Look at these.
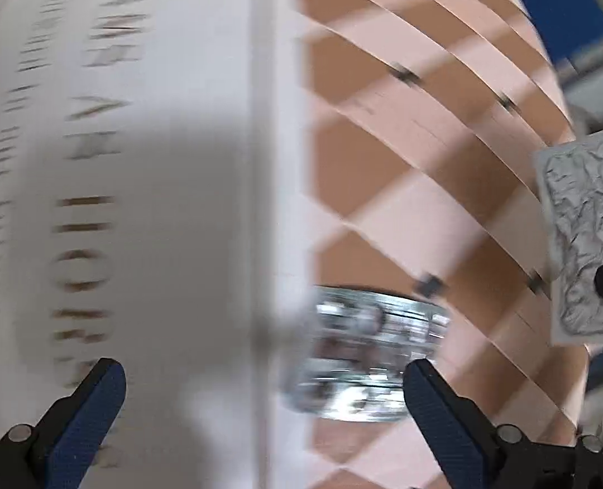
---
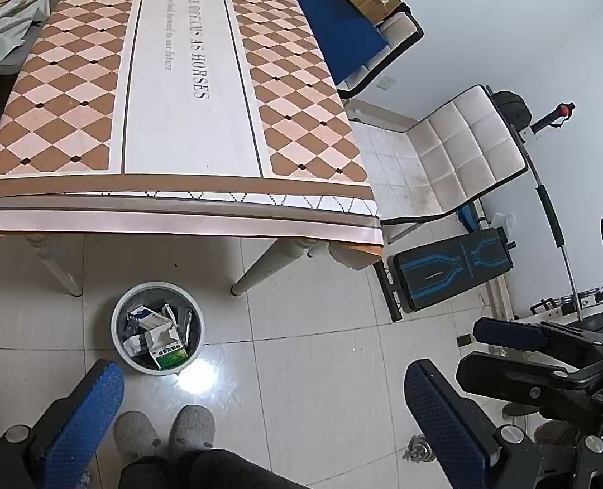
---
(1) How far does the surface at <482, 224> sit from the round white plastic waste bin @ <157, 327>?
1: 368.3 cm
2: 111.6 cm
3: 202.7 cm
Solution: 3: 202.7 cm
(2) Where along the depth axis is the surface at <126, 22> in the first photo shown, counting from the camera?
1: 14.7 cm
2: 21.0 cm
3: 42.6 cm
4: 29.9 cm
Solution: 1: 14.7 cm
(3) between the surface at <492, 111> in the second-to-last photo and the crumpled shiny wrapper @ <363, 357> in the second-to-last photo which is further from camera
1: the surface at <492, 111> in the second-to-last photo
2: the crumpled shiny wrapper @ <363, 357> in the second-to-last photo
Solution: 1: the surface at <492, 111> in the second-to-last photo
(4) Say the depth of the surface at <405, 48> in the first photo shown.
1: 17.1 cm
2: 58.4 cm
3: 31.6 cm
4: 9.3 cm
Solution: 1: 17.1 cm
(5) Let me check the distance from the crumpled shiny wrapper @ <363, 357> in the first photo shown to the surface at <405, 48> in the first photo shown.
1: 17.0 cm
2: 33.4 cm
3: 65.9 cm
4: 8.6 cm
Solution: 1: 17.0 cm
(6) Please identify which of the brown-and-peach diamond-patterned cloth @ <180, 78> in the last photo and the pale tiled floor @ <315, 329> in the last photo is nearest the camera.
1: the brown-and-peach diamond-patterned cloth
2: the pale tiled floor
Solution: 1: the brown-and-peach diamond-patterned cloth
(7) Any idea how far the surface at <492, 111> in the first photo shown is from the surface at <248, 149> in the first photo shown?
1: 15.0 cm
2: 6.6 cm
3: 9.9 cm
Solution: 1: 15.0 cm
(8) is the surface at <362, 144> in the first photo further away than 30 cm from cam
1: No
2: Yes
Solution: 1: No
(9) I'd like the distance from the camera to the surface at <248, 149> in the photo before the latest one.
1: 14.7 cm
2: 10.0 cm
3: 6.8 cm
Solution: 1: 14.7 cm
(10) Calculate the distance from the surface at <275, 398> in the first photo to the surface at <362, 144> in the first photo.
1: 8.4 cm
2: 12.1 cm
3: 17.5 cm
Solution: 2: 12.1 cm
